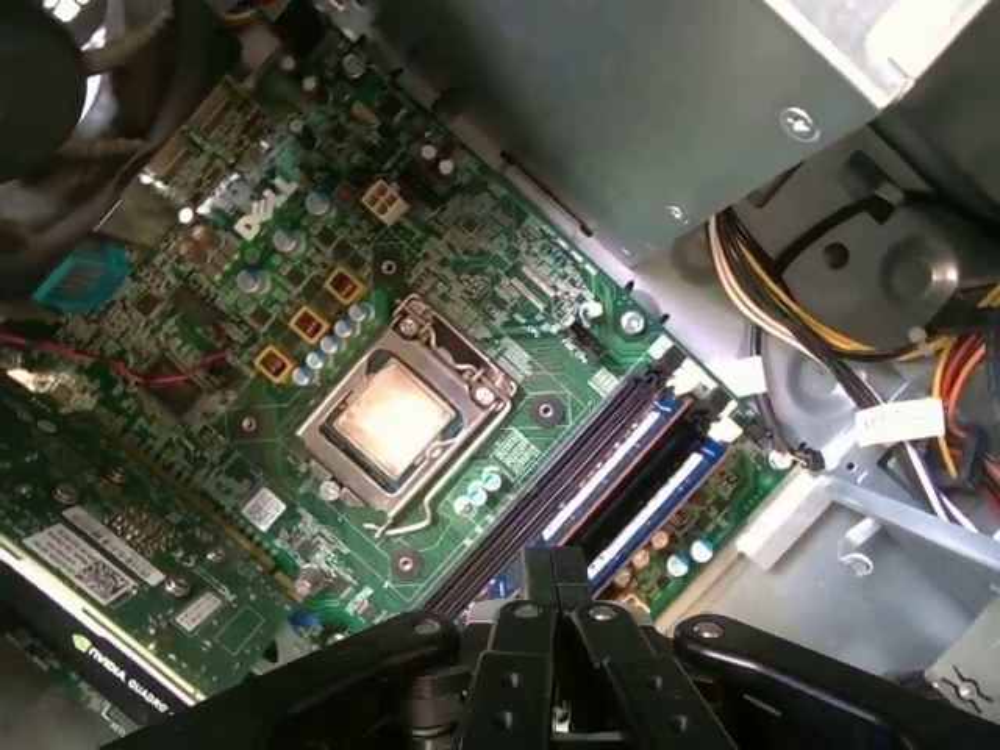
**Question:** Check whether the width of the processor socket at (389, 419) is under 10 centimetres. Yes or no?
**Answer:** yes

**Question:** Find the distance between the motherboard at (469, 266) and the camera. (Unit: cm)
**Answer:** 21.7 centimetres, roughly.

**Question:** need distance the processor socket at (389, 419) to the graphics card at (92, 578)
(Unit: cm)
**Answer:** My estimate is 9.6 centimetres.

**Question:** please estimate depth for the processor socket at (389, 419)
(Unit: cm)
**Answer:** 21.4 centimetres, roughly.

